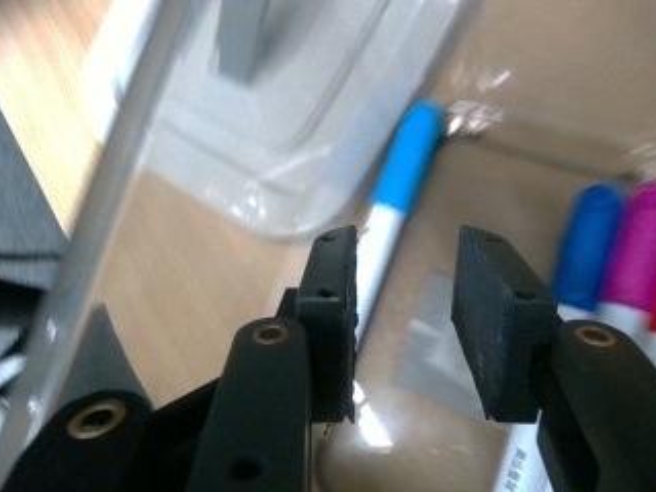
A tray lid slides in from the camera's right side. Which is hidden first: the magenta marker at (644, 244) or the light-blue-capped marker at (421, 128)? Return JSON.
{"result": "the magenta marker"}

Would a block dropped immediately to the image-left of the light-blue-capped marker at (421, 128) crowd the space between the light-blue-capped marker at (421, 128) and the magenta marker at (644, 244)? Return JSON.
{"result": "no"}

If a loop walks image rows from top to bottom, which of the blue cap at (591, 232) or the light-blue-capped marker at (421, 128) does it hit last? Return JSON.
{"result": "the blue cap"}

